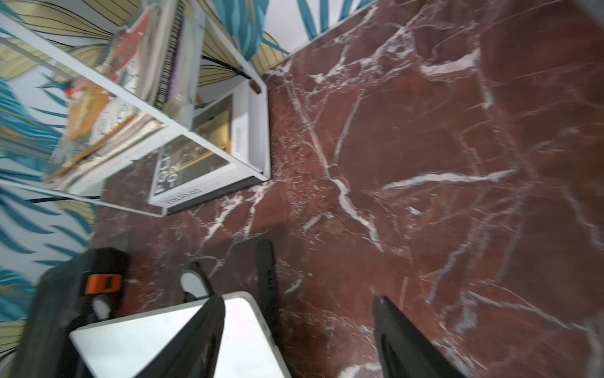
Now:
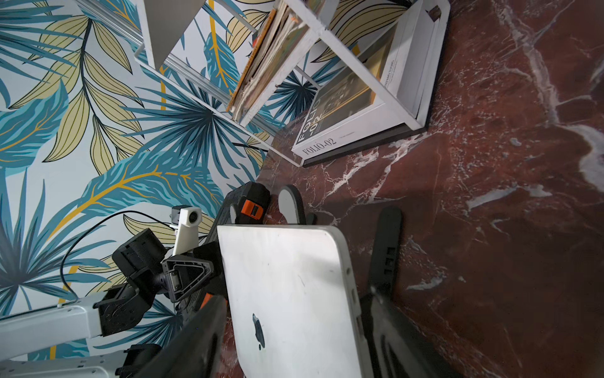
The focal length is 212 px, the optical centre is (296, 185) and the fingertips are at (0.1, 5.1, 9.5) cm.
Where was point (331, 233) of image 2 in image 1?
[244, 298]
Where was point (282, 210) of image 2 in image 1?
[188, 290]
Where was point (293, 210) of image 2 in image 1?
[200, 286]
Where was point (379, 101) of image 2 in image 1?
[235, 161]
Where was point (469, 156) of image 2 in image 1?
[298, 197]
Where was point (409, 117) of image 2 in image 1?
[257, 173]
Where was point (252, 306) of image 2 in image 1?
out of view
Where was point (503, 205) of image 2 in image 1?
[318, 225]
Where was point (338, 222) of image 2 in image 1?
[222, 263]
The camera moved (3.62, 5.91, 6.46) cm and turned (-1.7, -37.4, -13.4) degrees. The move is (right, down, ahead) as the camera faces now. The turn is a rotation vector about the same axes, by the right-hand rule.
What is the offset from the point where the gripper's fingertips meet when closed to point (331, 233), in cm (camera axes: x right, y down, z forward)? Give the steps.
Match in image 1: (244, 298)
Lens distortion: small, but non-square pixels can throw off triangulation
Depth ≈ 11.1 cm
Right of the camera ≈ 1.8 cm
Down from the camera ≈ 2.3 cm
Offset = (right, down, depth) - fingertips = (1.8, 2.3, 11.1) - (0.1, 5.1, 9.5) = (1.7, -2.8, 1.6) cm
Between the fingers? no
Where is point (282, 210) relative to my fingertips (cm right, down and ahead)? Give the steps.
Match in image 1: (188, 290)
Lens distortion: small, but non-square pixels can throw off triangulation
Depth ≈ 17.9 cm
Right of the camera ≈ -1.2 cm
Down from the camera ≈ 1.9 cm
Offset = (right, down, depth) - fingertips = (-1.2, 1.9, 17.9) - (0.1, 5.1, 9.5) = (-1.3, -3.2, 8.4) cm
Between the fingers? no
